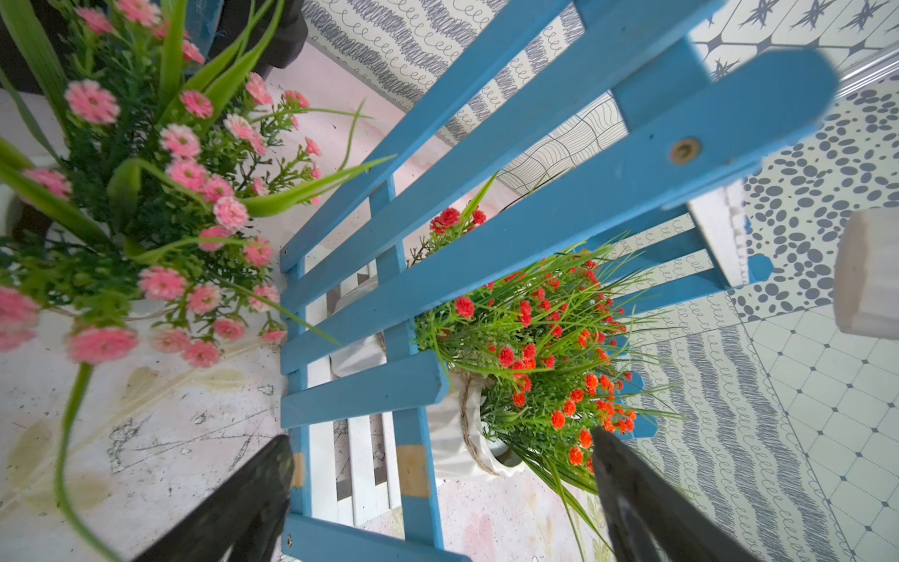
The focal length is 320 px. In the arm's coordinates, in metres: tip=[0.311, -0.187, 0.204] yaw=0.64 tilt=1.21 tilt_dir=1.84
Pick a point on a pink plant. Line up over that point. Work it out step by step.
Pink plant: at (92, 102)
Where the gripper would land: (246, 477)
Error right in the picture ≈ -0.115 m
Error up in the picture ≈ 0.083 m
Picture right, in the arm's axes = (cos(yaw), sin(yaw)) = (cos(0.64), sin(0.64)) = (0.802, 0.597)
Picture up, in the arm's axes = (-sin(yaw), cos(yaw)) = (-0.597, 0.802)
Move = error right · picture right + error up · picture up = -0.115 · (0.802, 0.597) + 0.083 · (-0.597, 0.802) = (-0.142, -0.002) m
New position = tip + move = (0.311, -0.187) + (-0.142, -0.002) = (0.169, -0.189) m
Length of the move = √((-0.142)² + (-0.002)²) = 0.142 m
Lined up already (within 0.02 m)? 0.142 ≥ 0.02, so no
